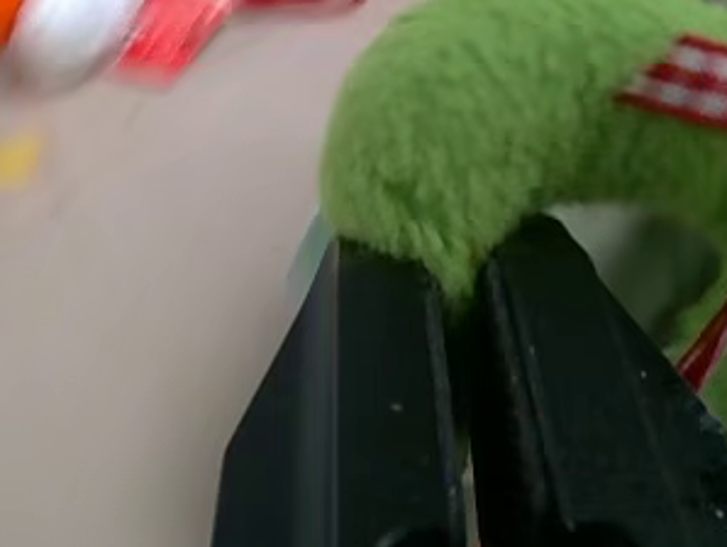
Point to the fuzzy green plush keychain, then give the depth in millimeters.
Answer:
(594, 169), 87 millimetres
